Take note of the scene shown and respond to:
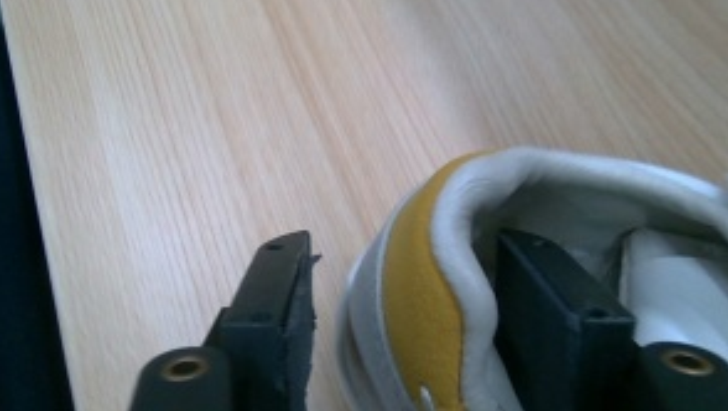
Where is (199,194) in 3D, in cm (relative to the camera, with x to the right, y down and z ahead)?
(-4.8, -0.3, 15.7)

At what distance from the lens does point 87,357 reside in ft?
0.450

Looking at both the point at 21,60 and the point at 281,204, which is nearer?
the point at 281,204

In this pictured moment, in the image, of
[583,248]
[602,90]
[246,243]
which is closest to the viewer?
[583,248]

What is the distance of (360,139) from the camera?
0.539 ft

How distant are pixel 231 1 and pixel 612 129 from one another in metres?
0.132

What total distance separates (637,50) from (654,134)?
0.106ft

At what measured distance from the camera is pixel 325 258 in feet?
0.486

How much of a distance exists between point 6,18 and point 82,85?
0.144 feet

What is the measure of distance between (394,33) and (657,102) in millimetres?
86

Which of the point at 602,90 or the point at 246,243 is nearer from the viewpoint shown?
the point at 246,243

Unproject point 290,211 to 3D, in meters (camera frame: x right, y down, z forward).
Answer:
(-0.021, 0.002, 0.154)

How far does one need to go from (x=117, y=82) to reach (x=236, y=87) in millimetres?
39

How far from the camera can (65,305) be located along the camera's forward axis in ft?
0.469

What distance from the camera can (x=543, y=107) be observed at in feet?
0.554

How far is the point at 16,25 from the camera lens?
0.609ft

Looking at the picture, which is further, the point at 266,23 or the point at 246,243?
the point at 266,23

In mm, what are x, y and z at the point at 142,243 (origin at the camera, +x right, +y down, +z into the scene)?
(-62, 11, 151)

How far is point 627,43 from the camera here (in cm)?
18.0

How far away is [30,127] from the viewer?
168mm

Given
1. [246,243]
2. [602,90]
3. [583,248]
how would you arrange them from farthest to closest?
[602,90], [246,243], [583,248]

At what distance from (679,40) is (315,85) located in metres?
0.121

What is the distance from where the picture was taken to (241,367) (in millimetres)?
69
